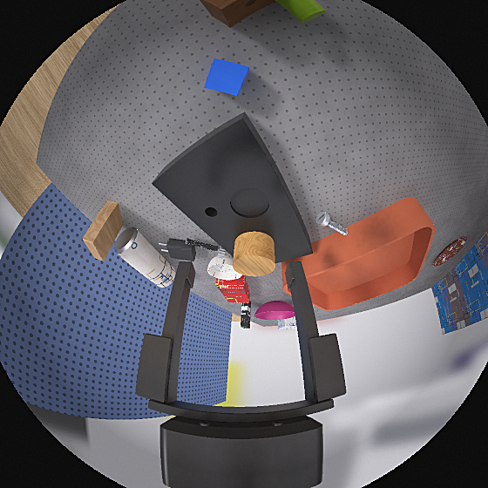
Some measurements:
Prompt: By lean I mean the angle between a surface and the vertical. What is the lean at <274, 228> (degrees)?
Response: 90

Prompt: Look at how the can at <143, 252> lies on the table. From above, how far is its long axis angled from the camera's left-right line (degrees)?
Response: 78

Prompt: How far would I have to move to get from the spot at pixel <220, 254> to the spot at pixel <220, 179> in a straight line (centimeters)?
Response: 14

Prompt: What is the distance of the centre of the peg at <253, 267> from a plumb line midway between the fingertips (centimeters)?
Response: 5

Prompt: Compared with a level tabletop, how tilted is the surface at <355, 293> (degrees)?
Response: 90

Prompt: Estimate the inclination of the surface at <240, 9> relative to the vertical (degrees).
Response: 0

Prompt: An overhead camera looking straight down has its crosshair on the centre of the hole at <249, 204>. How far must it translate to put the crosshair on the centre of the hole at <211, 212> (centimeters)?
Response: 4

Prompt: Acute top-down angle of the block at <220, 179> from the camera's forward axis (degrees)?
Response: 33

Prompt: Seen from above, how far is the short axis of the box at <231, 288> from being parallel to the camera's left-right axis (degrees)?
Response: 10

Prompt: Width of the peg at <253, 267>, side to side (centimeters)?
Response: 5

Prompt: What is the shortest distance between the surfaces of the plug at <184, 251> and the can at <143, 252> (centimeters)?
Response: 1

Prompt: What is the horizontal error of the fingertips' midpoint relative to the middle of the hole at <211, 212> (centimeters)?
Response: 3

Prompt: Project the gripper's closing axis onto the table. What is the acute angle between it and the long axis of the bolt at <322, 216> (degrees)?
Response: 24

